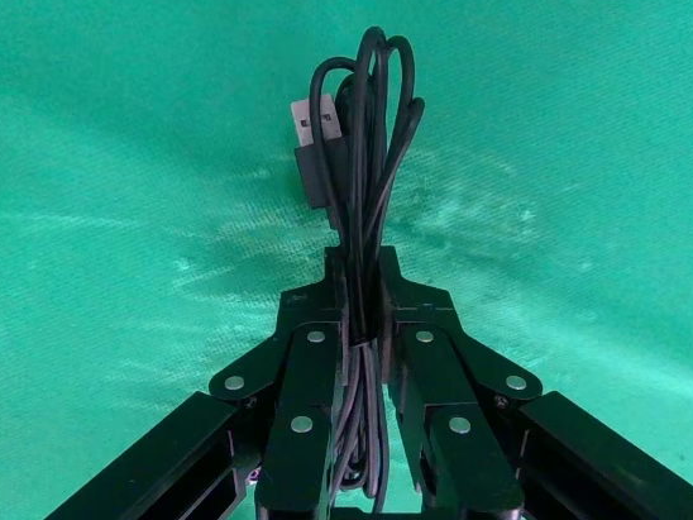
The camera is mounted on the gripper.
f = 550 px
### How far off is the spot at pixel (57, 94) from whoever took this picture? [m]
The camera is 0.147 m from the spot at pixel (57, 94).

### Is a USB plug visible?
Yes.

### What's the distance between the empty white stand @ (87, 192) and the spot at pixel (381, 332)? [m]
I don't see the empty white stand anywhere in the frame.

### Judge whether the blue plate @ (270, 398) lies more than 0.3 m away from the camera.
I don't see the blue plate anywhere in the frame.

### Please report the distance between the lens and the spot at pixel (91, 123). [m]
It's about 0.150 m away.

